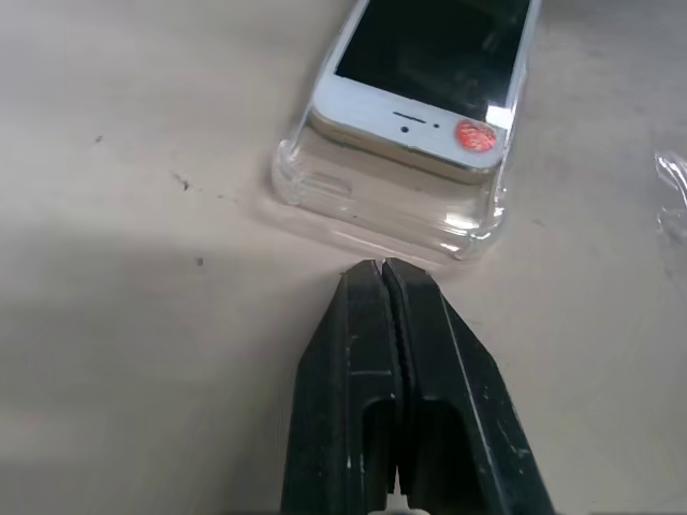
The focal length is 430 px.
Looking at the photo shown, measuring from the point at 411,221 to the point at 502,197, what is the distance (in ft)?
0.09

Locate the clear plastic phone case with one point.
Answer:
[386,215]

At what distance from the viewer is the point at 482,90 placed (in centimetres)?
11.6

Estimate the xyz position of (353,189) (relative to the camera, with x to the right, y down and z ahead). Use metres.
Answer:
(0.003, -0.018, 0.107)

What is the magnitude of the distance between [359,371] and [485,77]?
96 millimetres

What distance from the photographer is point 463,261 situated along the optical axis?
0.11 meters

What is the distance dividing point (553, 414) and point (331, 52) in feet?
0.37

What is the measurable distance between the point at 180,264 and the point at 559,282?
95mm

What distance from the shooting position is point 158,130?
11.2 centimetres

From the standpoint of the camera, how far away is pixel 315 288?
101 mm

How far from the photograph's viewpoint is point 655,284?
111 mm

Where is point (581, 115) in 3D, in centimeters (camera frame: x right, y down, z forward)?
(7.4, -4.5, 13.1)

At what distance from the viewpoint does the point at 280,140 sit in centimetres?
11.5

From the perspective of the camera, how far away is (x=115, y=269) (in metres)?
0.10

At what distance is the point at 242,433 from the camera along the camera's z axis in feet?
0.28
